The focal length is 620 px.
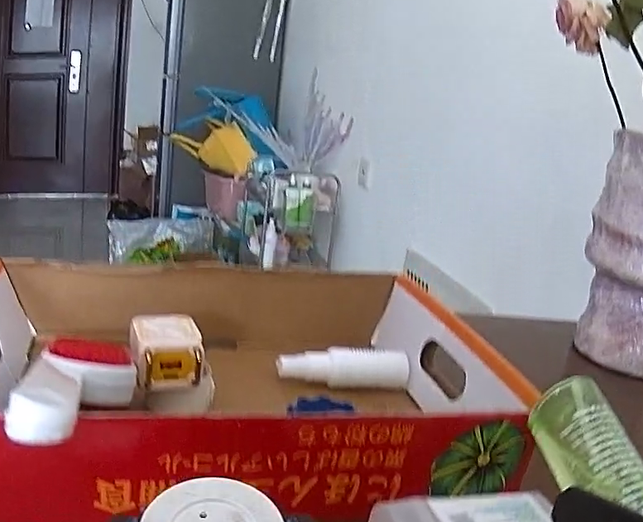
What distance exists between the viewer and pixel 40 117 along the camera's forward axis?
417.9cm

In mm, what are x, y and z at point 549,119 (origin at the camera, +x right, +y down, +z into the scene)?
(428, -274, 1083)

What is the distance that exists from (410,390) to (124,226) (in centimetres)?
249.8

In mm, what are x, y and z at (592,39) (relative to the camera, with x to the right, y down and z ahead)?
(282, -236, 567)

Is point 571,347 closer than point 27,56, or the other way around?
point 571,347

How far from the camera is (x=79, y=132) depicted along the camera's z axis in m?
4.303

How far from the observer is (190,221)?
9.107 ft

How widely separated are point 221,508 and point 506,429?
211 millimetres

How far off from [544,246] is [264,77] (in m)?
2.149

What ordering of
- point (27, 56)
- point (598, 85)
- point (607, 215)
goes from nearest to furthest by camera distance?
point (607, 215)
point (598, 85)
point (27, 56)

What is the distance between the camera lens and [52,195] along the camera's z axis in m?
4.364

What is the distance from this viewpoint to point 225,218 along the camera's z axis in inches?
102.34

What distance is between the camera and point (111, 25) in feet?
13.582

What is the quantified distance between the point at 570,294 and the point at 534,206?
0.195m

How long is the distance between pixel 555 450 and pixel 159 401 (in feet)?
0.791

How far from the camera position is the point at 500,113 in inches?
48.88

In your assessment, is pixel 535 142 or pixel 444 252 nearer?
pixel 535 142

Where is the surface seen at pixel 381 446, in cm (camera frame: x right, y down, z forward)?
(3.0, 8.8, 28.9)

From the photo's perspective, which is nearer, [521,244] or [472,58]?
[521,244]

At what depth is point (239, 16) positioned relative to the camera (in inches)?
111.05

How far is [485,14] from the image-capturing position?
1.285m

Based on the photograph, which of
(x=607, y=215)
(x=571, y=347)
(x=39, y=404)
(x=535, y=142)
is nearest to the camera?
(x=39, y=404)

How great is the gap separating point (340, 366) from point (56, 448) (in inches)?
9.36
